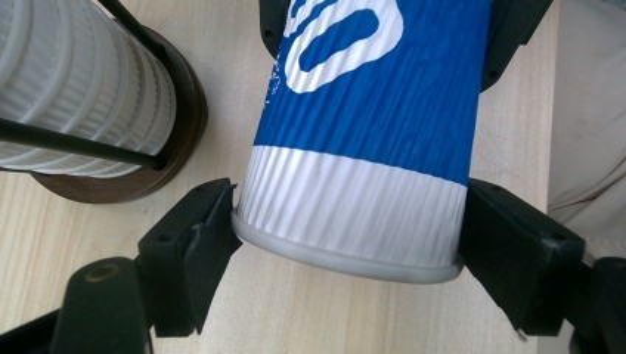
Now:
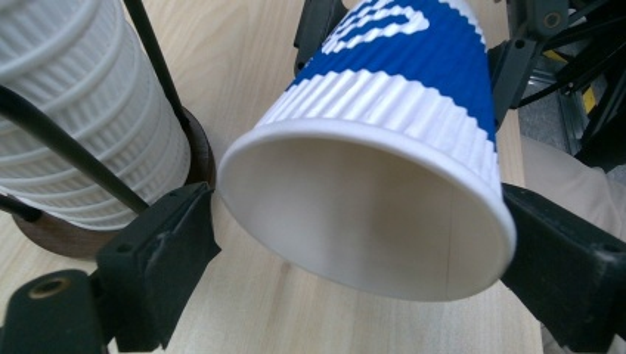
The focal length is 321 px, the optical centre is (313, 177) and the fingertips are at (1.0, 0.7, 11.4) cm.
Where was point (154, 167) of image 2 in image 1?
[151, 126]
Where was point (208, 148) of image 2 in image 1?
[192, 76]
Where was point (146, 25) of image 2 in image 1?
out of view
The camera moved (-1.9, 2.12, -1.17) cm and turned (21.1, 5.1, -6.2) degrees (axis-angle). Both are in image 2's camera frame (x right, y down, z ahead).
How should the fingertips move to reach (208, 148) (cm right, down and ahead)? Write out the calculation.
Same point in image 1: (192, 76)
Lens distortion: small
With the camera's turn undone = (192, 76) rotated by (-21.1, -5.1, 6.2) degrees = (171, 182)
Shift in x = 171 − 208 = -37 px
Pixels from centre = 171 − 313 = -142 px
Depth = (focal length × move right − pixels from centre × move ahead) / shift = (321 × (-1.9) − (-142) × (-1.17)) / (-37) = (-609.9 − 166.14) / (-37) = -776.04 / (-37) = 21.0 cm
Right of the camera = (x − centre x) × depth / focal length = (208 − 313) × 21.0 / 321 = -6.9 cm
Down from the camera = (y − centre y) × depth / focal length = (148 − 177) × 21.0 / 321 = -1.9 cm
Offset = (right, down, depth) − fingertips = (-6.9, -1.9, 21.0) − (1.0, 0.7, 11.4) = (-7.9, -2.6, 9.6) cm
Between the fingers? no
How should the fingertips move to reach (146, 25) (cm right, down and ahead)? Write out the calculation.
Same point in image 1: out of view, so can't triangulate
Depth ≈ 13.6 cm
Right of the camera = (x − centre x) × depth / focal length = (146 − 313) × 13.6 / 321 = -7.1 cm
Down from the camera = (y − centre y) × depth / focal length = (25 − 177) × 13.6 / 321 = -6.4 cm
Offset = (right, down, depth) − fingertips = (-7.1, -6.4, 13.6) − (1.0, 0.7, 11.4) = (-8.1, -7.1, 2.2) cm
Between the fingers? no
